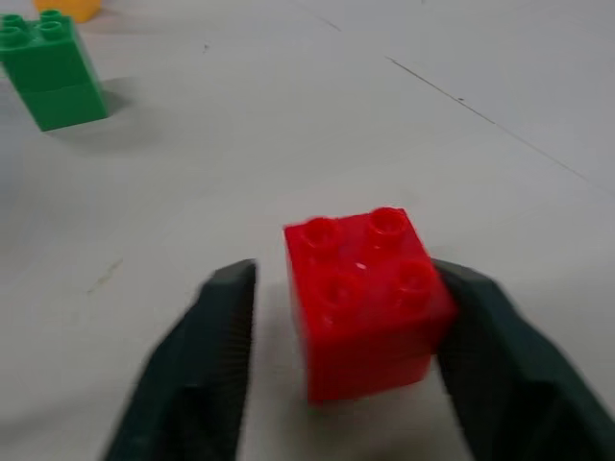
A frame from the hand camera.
Input: Does the red cube measure less than 4.2 centimeters from side to side?
A. No B. Yes
Output: B
Input: Work out how far the red cube is from the camera's viewpoint.
A. 7.8 centimeters B. 4.3 centimeters C. 14.3 centimeters
Output: A
